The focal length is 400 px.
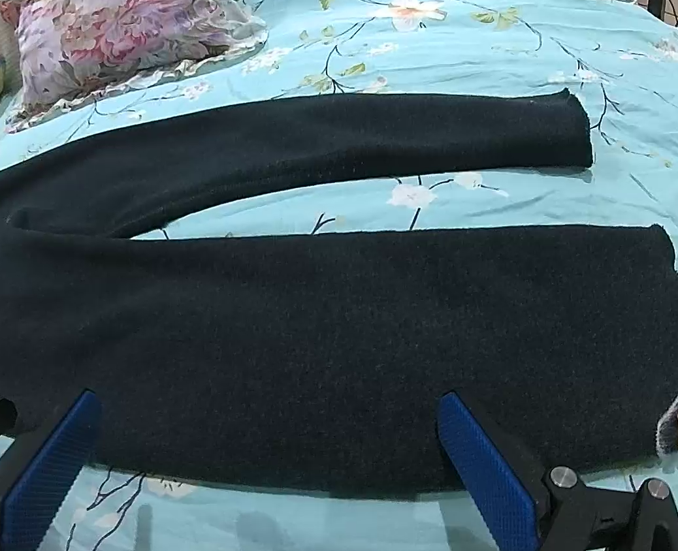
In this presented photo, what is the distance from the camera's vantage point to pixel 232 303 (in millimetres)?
176

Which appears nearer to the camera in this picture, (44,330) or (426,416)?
(426,416)

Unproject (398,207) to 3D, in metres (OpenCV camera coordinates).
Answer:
(0.031, -0.034, 0.204)

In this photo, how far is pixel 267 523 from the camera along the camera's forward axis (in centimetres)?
11.6

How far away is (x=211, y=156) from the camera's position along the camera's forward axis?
0.917 ft

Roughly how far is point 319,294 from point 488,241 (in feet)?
0.253

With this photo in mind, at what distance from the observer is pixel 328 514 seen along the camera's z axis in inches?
4.54

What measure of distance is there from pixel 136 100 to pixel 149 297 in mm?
360

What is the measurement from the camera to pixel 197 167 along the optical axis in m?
0.273

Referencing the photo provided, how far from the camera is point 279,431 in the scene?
0.437ft

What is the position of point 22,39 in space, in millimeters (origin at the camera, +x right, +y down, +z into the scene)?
(-499, -400, 419)

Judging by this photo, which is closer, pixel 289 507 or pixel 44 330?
pixel 289 507

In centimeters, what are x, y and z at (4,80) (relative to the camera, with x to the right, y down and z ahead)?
(-65.1, -40.4, 52.4)

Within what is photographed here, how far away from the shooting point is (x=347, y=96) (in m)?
0.281

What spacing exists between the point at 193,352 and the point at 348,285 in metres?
0.072

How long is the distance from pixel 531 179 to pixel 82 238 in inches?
11.23

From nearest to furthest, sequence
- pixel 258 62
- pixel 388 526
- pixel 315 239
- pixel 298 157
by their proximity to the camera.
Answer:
pixel 388 526
pixel 315 239
pixel 298 157
pixel 258 62

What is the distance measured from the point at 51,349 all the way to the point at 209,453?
12.6 centimetres

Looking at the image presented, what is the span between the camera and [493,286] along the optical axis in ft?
0.507

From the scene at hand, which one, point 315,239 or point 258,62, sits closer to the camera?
point 315,239

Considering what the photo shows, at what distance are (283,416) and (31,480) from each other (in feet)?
0.298

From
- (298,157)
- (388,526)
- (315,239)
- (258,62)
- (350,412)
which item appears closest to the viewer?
(388,526)

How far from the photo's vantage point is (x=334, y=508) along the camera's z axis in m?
0.116
